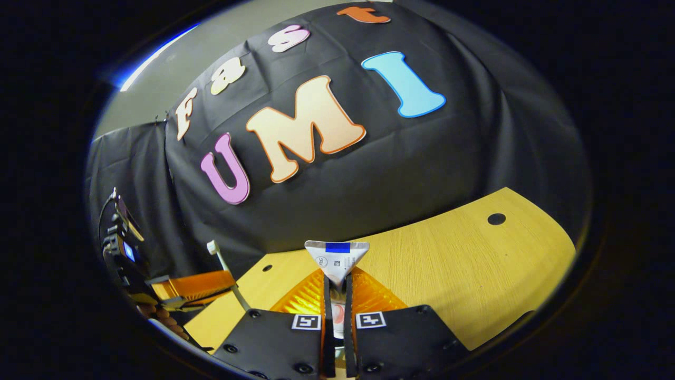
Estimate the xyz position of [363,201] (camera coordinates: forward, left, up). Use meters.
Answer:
(0.534, -0.081, -0.026)

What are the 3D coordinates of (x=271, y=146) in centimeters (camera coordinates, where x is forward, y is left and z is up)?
(51.1, 22.1, 18.0)

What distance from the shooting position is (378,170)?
0.486m

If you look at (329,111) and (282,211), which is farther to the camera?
(282,211)

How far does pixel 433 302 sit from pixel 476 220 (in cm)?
25.1

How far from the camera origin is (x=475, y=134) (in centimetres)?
38.0

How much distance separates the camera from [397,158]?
461 mm

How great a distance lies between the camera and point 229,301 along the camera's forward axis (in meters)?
0.324

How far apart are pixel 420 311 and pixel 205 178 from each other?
2.825 ft

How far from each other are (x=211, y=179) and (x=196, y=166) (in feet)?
0.411

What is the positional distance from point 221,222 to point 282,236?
337 mm

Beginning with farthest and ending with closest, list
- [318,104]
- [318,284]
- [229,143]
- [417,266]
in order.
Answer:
[229,143] → [318,104] → [417,266] → [318,284]

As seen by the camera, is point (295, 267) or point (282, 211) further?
point (282, 211)

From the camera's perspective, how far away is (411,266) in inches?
12.11

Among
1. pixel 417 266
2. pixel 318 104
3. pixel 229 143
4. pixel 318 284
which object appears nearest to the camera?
pixel 318 284

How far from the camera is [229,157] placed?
1.768 feet

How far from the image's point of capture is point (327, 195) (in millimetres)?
547

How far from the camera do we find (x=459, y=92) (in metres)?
0.337

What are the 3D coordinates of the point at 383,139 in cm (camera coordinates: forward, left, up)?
(45.0, -13.2, 18.0)

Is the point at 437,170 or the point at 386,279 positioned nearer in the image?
the point at 386,279

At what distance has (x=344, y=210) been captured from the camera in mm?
557

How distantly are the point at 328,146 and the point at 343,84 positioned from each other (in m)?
0.236

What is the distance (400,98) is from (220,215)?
2.852 ft
